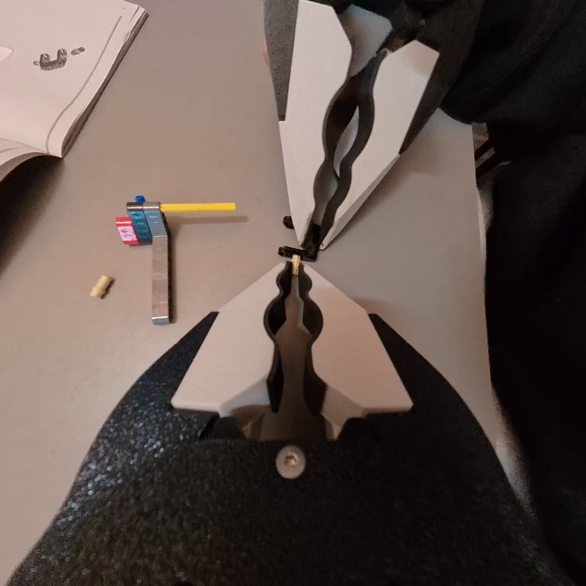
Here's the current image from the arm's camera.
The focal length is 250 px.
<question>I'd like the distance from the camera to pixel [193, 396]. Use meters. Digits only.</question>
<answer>0.066</answer>
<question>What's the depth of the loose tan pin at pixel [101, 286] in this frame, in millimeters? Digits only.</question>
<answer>131</answer>
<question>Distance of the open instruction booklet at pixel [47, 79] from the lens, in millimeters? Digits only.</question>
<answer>158</answer>
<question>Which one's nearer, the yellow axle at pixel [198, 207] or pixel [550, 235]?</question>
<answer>yellow axle at pixel [198, 207]</answer>
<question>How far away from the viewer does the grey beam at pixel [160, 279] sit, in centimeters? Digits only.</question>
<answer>13.5</answer>
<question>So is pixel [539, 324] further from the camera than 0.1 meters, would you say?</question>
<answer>yes</answer>
